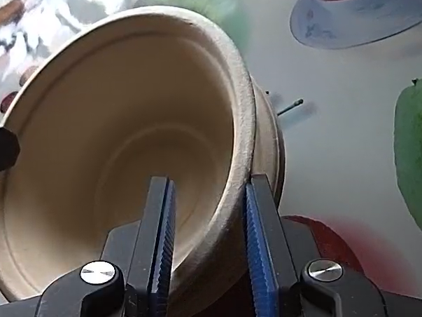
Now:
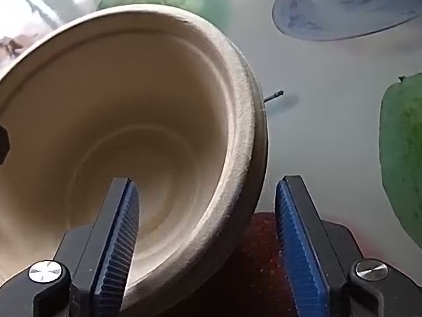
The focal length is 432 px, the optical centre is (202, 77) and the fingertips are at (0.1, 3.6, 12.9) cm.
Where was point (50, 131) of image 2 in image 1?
[78, 137]
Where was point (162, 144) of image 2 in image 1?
[186, 144]
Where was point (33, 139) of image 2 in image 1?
[62, 147]
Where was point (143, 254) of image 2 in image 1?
[176, 254]
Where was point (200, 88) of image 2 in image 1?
[211, 86]
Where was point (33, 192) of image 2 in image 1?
[65, 199]
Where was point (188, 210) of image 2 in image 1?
[208, 210]
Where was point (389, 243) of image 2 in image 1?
[402, 242]
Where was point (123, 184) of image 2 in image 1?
[163, 182]
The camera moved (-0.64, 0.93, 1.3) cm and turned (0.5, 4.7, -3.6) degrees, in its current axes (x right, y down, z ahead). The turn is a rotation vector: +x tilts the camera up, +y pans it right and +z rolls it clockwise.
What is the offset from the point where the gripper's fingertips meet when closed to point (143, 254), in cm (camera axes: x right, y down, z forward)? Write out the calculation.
Match in image 1: (176, 254)
Lens distortion: too large to triangulate
Depth ≈ 15.6 cm
Right of the camera ≈ -2.3 cm
Down from the camera ≈ 6.9 cm
From the fingertips = (right, down, depth) - fingertips = (-2.3, 6.9, 15.6) - (0.1, 3.6, 12.9) = (-2.4, 3.3, 2.7) cm
Between the fingers? no
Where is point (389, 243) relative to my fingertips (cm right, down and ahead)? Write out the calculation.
Match in image 1: (402, 242)
Lens distortion: too large to triangulate
Depth ≈ 14.9 cm
Right of the camera ≈ 7.3 cm
Down from the camera ≈ 6.5 cm
From the fingertips = (right, down, depth) - fingertips = (7.3, 6.5, 14.9) - (0.1, 3.6, 12.9) = (7.2, 2.9, 2.0) cm
Between the fingers? no
